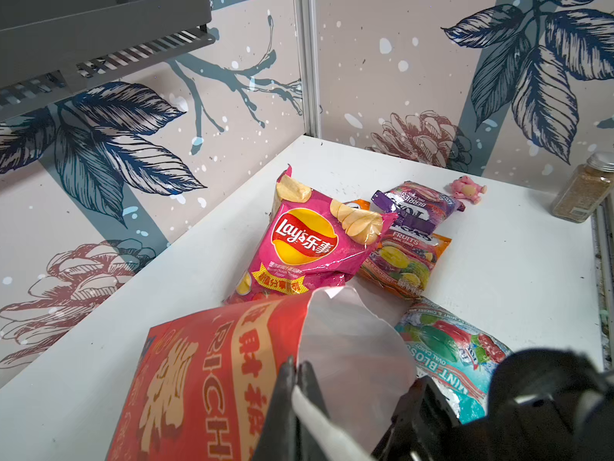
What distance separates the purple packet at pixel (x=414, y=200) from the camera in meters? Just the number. 0.528
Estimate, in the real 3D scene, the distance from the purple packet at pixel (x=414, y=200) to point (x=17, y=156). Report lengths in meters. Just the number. 0.646
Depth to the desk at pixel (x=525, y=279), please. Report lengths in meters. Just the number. 0.445
